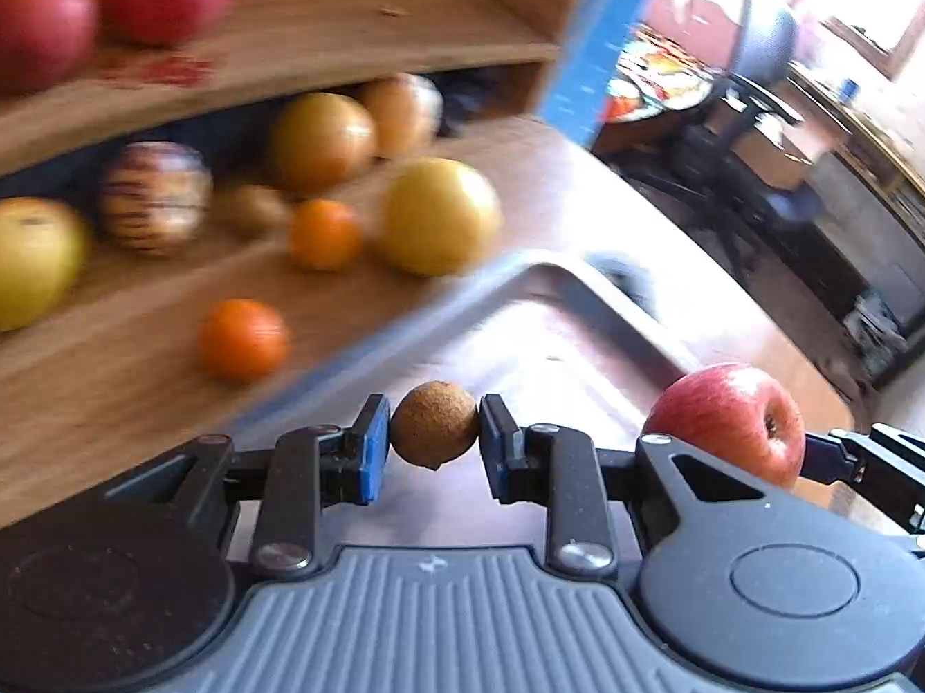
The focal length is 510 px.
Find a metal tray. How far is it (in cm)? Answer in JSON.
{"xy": [535, 329], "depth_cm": 25.6}
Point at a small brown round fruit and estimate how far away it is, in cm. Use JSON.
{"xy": [435, 423], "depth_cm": 12.9}
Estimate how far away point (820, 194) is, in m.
1.79
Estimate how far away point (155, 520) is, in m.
0.06
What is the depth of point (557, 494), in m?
0.08
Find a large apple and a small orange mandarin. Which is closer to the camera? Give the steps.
Large apple: at (731, 410), depth ≈ 14.1 cm
Small orange mandarin: at (243, 335), depth ≈ 18.5 cm
Comparison: 14.1 < 18.5
Closer to the camera: large apple
